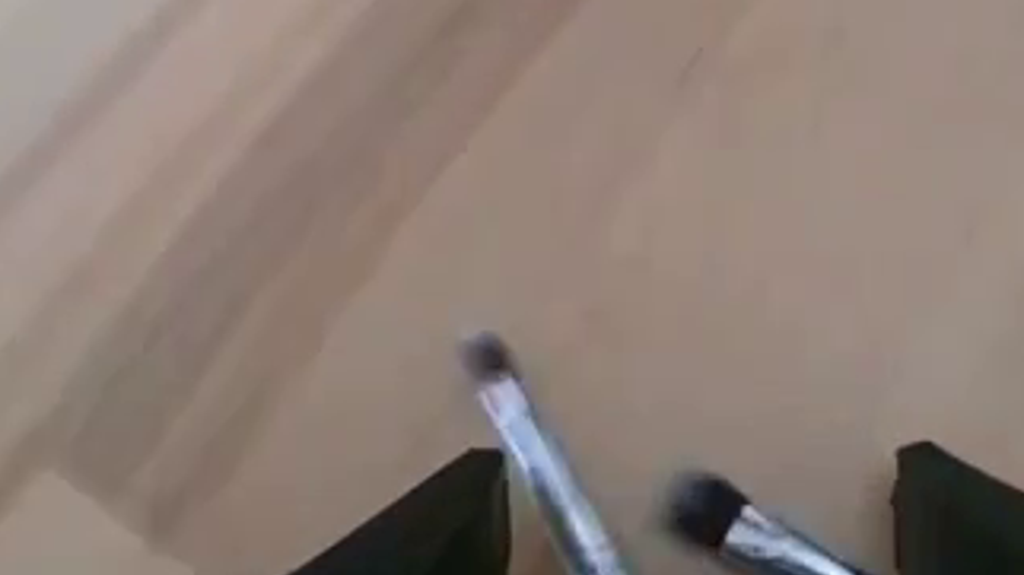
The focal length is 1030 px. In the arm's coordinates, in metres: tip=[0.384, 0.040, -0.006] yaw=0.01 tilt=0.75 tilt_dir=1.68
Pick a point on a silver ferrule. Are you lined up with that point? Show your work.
Silver ferrule: at (554, 522)
Going straight down, the gripper lands at: (704, 503)
Error right in the image: about -0.016 m
Error up in the image: about -0.002 m
Image right, in the arm's axes = (cos(yaw), sin(yaw)) = (cos(0.01), sin(0.01)) = (1.000, 0.010)
Image up, in the arm's axes = (-sin(yaw), cos(yaw)) = (-0.010, 1.000)
Move = error right * image right + error up * image up = -0.016 * (1.000, 0.010) + (-0.002) * (-0.010, 1.000) = (-0.016, -0.002) m
Goal = tip + move = (0.384, 0.040) + (-0.016, -0.002) = (0.368, 0.038) m
Length of the move = sqrt((-0.016)^2 + (-0.002)^2) = 0.016 m
Lined up (within 0.02 m)? 0.016 < 0.02, so yes
